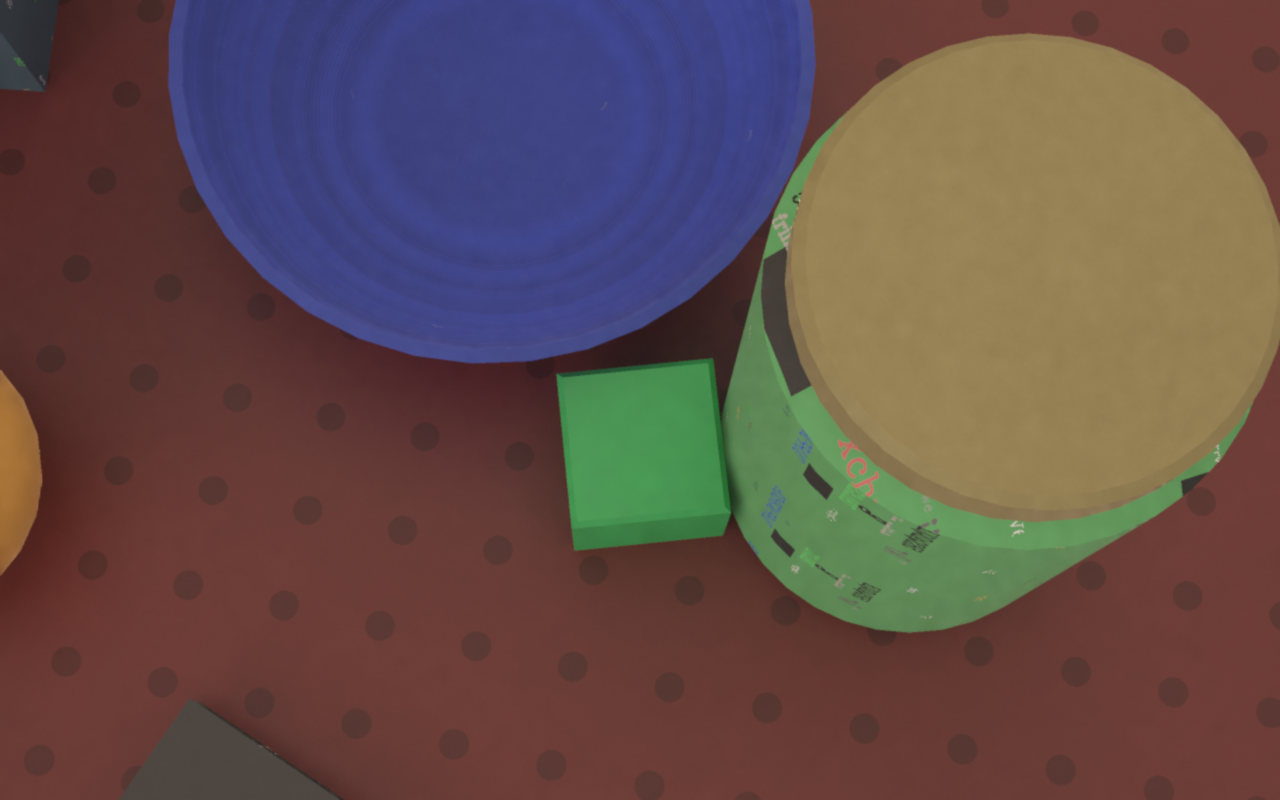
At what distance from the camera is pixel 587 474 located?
1.367 ft

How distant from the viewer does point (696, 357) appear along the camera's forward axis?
0.46 metres

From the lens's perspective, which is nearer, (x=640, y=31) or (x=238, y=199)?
(x=238, y=199)

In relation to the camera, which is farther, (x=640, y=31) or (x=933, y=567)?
(x=640, y=31)

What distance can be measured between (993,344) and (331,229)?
19.8cm

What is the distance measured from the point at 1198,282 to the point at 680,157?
0.18m

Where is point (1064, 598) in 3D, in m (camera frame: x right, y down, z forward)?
(0.098, 0.046, 0.447)

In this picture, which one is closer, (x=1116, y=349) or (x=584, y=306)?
(x=1116, y=349)

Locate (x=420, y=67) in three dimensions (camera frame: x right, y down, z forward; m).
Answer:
(-0.053, -0.080, 0.469)

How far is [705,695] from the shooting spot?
441mm

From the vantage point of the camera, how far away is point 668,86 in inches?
18.39

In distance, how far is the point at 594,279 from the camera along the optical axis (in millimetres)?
450

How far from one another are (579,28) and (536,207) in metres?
0.05

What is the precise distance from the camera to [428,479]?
0.45 meters

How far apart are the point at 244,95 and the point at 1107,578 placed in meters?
0.23

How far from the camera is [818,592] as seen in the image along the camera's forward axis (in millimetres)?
421

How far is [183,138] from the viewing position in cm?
42.5

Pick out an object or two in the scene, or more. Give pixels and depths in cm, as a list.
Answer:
- cube [643,454]: 41.8 cm
